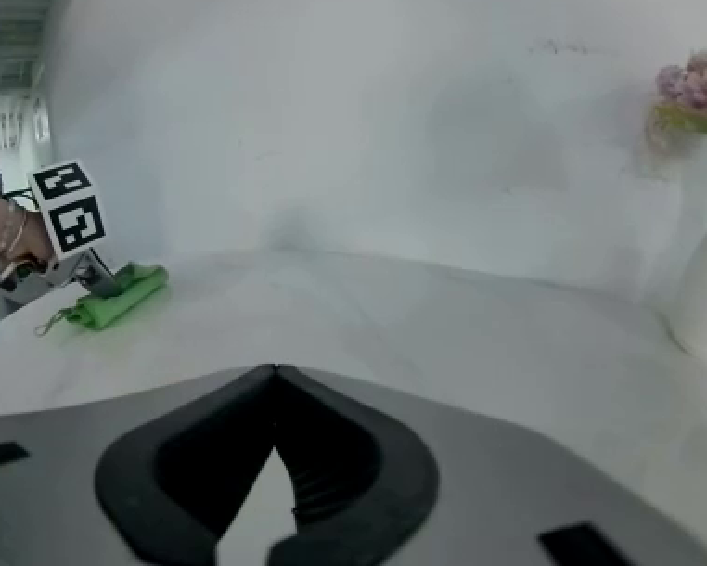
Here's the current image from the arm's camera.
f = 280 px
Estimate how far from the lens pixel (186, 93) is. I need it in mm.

526

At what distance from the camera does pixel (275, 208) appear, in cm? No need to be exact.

55

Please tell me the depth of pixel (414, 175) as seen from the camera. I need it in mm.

413

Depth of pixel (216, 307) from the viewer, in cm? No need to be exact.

34

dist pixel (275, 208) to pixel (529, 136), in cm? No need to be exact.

46

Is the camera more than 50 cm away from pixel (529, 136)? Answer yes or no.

No.

